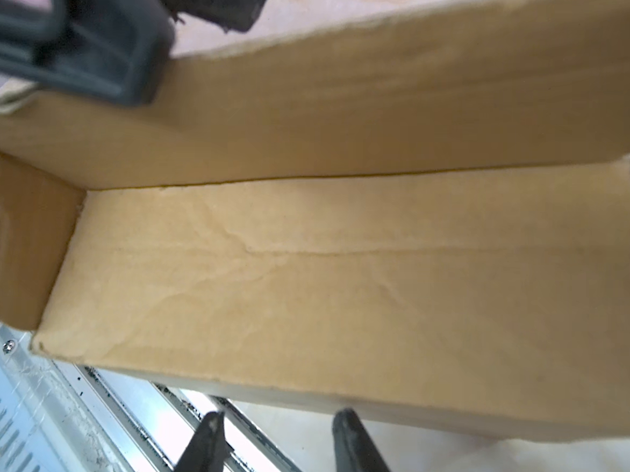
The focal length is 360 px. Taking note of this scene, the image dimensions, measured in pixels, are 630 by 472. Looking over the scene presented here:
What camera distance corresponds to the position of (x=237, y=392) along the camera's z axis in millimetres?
101

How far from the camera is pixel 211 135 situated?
0.077 meters

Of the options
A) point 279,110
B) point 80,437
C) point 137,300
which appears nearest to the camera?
point 279,110

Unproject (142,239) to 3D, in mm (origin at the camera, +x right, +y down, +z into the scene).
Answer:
(-51, 1, 101)

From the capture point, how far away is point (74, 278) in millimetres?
101

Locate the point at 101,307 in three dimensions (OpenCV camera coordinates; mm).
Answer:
(-60, 19, 96)

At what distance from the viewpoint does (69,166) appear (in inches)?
3.65

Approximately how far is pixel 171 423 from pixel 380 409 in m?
0.196

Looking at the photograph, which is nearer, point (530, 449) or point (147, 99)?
point (147, 99)

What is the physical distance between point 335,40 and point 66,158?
0.253 feet

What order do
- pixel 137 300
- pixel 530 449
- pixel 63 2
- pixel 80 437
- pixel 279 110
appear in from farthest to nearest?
pixel 80 437
pixel 530 449
pixel 137 300
pixel 279 110
pixel 63 2

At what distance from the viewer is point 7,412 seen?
24.7 centimetres

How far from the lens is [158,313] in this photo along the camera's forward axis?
0.305ft

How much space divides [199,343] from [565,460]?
0.193m

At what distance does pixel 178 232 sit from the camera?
9.9 cm

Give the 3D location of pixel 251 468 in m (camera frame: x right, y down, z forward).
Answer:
(-0.038, 0.126, 0.211)

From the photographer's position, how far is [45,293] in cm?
9.9

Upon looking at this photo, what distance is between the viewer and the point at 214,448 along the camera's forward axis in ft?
0.265

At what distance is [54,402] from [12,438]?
0.119 ft

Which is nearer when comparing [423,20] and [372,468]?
[423,20]

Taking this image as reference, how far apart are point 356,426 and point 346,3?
1.277ft

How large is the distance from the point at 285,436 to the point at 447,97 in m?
0.205

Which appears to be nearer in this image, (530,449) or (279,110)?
(279,110)
